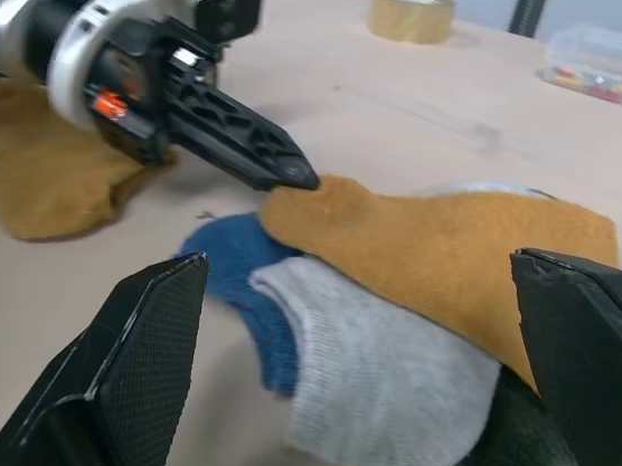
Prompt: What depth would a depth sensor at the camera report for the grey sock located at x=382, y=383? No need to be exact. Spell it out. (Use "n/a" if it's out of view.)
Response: Thirteen centimetres.

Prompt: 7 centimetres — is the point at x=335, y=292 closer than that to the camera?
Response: No.

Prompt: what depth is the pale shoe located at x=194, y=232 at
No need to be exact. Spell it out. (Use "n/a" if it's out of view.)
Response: n/a

